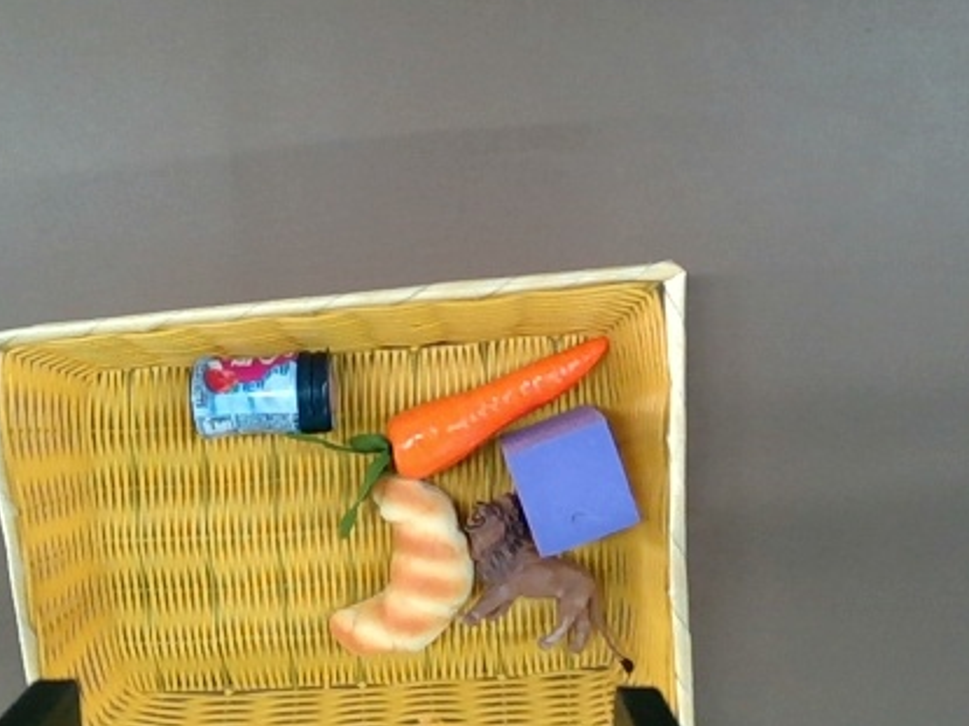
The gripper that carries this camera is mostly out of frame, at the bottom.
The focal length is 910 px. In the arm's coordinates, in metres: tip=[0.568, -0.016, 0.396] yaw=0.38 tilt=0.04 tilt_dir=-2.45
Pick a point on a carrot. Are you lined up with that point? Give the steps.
Carrot: at (428, 437)
Where the gripper would land: (419, 392)
Error right in the image ~ 0.007 m
Error up in the image ~ -0.021 m
Image right, in the arm's axes = (cos(yaw), sin(yaw)) = (cos(0.38), sin(0.38)) = (0.929, 0.371)
Image up, in the arm's axes = (-sin(yaw), cos(yaw)) = (-0.371, 0.929)
Move = error right * image right + error up * image up = 0.007 * (0.929, 0.371) + (-0.021) * (-0.371, 0.929) = (0.014, -0.017) m
Target = tip + move = (0.568, -0.016) + (0.014, -0.017) = (0.582, -0.033) m
Distance to move = sqrt(0.014**2 + (-0.017)**2) = 0.022 m
Lined up (within 0.02 m)? 0.022 >= 0.02, so no
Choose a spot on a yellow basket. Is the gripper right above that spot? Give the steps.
Yellow basket: at (180, 561)
Where the gripper would land: (419, 392)
Error right in the image ~ -0.152 m
Error up in the image ~ -0.107 m
Image right, in the arm's axes = (cos(yaw), sin(yaw)) = (cos(0.38), sin(0.38)) = (0.929, 0.371)
Image up, in the arm's axes = (-sin(yaw), cos(yaw)) = (-0.371, 0.929)
Move = error right * image right + error up * image up = -0.152 * (0.929, 0.371) + (-0.107) * (-0.371, 0.929) = (-0.102, -0.156) m
Target = tip + move = (0.568, -0.016) + (-0.102, -0.156) = (0.466, -0.172) m
Distance to move = sqrt((-0.102)**2 + (-0.156)**2) = 0.186 m
Lined up (within 0.02 m)? 0.186 >= 0.02, so no
